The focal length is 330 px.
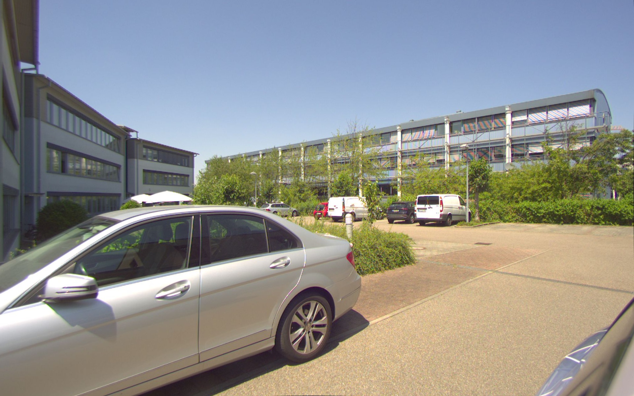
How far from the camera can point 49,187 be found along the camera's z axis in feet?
72.9

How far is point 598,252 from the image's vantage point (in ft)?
30.6

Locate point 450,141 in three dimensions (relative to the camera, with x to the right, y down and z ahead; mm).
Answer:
(14843, -5488, 35337)

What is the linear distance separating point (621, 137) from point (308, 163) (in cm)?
3213

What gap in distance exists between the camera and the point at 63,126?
1033 inches

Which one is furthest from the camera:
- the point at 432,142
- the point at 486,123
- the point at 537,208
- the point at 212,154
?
the point at 212,154

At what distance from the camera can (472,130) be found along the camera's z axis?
112 feet

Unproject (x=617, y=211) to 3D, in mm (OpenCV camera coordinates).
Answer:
(16105, 882, 17320)

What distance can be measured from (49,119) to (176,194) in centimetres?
955

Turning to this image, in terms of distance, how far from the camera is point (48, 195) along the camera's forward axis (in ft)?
73.9

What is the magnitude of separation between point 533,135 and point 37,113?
1529 inches

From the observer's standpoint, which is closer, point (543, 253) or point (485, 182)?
point (543, 253)

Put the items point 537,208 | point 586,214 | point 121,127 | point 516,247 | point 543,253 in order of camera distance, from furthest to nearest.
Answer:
point 121,127
point 537,208
point 586,214
point 516,247
point 543,253

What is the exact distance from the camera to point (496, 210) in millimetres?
22120

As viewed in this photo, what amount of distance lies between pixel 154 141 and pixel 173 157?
6319 millimetres

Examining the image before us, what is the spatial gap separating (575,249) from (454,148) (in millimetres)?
27061

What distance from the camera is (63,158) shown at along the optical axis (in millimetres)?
25905

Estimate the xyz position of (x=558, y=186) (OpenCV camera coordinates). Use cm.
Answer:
(1517, -46, 2027)

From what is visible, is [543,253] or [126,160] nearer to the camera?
[543,253]

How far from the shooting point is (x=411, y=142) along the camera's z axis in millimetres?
39131

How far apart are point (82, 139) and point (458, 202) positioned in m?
29.8

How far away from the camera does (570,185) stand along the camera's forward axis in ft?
64.2

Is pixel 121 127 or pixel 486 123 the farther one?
pixel 121 127
